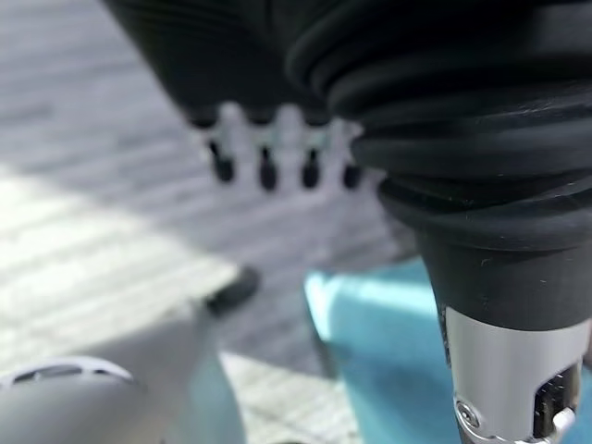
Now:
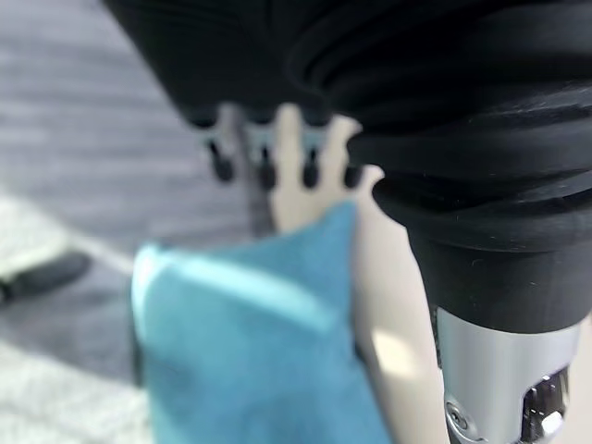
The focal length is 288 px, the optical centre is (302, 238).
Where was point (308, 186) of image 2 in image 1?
on the gripper
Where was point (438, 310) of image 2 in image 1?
on the gripper
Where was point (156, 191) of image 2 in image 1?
[305, 225]
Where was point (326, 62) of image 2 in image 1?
on the gripper
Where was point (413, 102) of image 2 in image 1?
on the gripper
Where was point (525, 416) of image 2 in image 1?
on the gripper
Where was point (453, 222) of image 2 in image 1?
on the gripper
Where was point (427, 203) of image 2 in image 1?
on the gripper
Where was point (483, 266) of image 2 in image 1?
on the gripper
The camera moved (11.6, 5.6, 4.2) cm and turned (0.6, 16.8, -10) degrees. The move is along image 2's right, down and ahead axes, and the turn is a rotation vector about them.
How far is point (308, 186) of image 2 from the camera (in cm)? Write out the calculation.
Same point in image 1: it moves with the camera, so can't triangulate
Depth by eye ~ 20.1 cm
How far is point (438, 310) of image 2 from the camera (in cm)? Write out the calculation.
Same point in image 1: it moves with the camera, so can't triangulate
Depth by eye ~ 9.2 cm
